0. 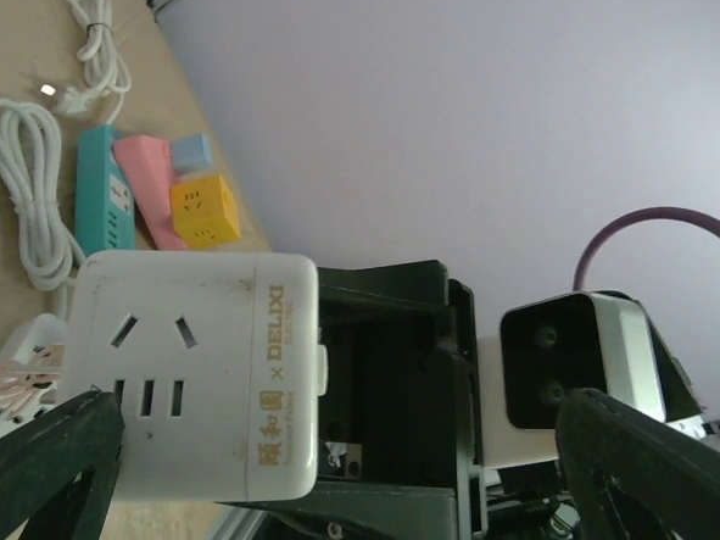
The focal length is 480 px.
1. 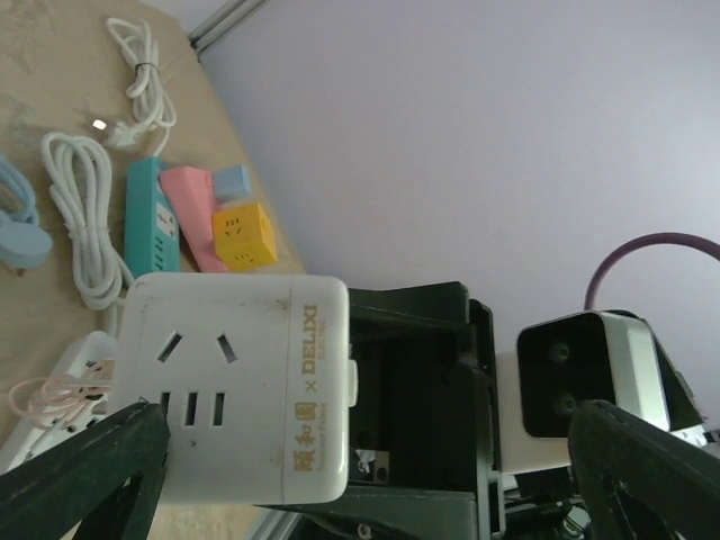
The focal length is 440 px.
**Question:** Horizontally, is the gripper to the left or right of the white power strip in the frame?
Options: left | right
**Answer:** right

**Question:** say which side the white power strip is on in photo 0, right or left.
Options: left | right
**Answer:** left

